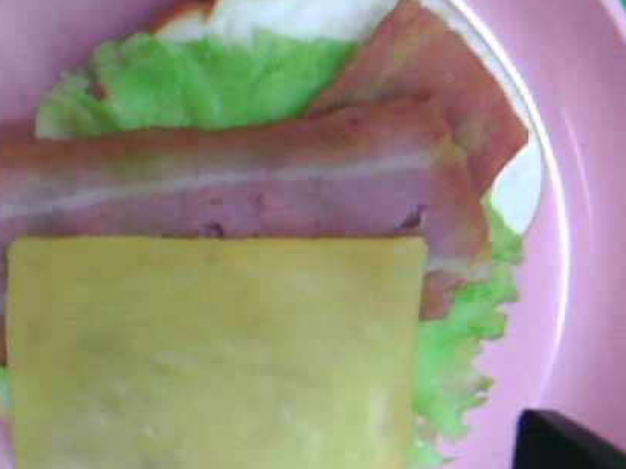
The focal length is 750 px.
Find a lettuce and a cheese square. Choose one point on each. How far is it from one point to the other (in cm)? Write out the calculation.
Lettuce: pixel (141, 81), depth ≈ 15.1 cm
Cheese square: pixel (211, 387), depth ≈ 14.2 cm
Offset across the image ≈ 6.2 cm
Depth offset = 15.1 - 14.2 = 0.9 cm
Distance = sqrt(offset across the image^2 + depth offset^2) = sqrt(6.2^2 + 0.9^2) = 6.3 cm
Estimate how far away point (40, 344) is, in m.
0.137
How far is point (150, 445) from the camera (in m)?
0.141
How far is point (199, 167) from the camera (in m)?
0.154
